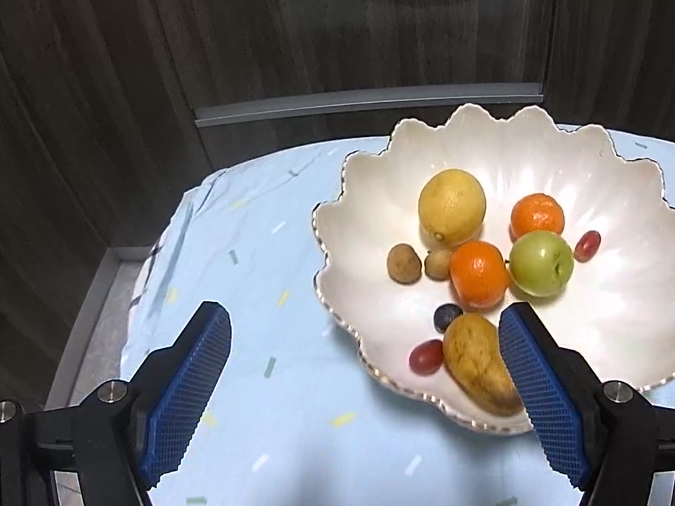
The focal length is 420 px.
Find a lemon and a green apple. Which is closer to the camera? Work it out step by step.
Lemon: at (452, 208), depth ≈ 30.3 cm
Green apple: at (540, 263), depth ≈ 26.3 cm
Compare the depths: 26.3 < 30.3
Closer: green apple
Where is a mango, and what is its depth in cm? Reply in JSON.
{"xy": [474, 365], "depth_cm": 21.8}
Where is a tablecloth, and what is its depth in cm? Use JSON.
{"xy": [301, 483], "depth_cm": 21.3}
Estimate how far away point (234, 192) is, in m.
0.409
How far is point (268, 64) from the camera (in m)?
0.607
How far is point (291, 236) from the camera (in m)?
0.363
